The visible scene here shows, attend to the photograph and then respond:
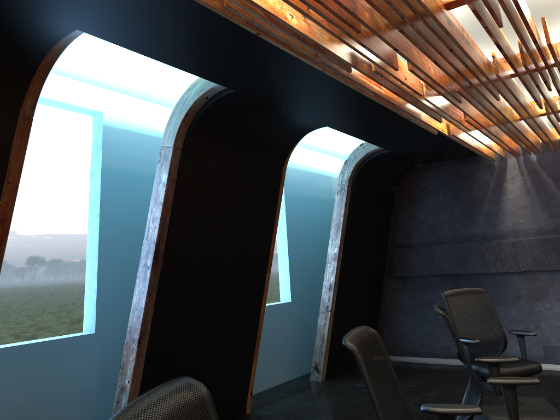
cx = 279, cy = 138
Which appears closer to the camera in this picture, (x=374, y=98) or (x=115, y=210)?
(x=374, y=98)

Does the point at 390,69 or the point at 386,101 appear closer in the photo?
the point at 390,69

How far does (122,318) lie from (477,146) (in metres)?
4.81

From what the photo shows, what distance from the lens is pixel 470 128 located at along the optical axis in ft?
17.7

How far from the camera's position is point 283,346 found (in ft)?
22.5

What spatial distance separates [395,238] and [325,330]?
83.7 inches

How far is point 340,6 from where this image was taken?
2.64 m

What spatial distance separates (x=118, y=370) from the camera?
15.5ft

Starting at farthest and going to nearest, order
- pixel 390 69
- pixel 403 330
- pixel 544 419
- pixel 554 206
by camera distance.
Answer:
pixel 403 330 > pixel 554 206 > pixel 390 69 > pixel 544 419

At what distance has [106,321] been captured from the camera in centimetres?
472

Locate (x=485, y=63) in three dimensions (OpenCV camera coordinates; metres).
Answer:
(1.64, -0.60, 3.84)

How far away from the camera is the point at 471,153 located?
24.0 ft

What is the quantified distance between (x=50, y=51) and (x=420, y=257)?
6.43 m

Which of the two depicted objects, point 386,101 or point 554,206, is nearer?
point 386,101

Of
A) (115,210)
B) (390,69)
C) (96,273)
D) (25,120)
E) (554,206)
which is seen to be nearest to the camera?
(25,120)

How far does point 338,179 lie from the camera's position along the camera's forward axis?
23.0ft

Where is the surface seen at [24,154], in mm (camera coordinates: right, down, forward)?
(-1744, 112, 3272)

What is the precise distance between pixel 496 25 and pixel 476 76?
61cm

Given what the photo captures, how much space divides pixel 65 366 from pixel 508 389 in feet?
11.9

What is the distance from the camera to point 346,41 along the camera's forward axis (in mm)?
3076

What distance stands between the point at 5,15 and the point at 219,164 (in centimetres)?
242

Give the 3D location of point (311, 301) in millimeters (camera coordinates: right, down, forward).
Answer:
(502, 2602, 7656)

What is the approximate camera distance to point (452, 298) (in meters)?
4.89
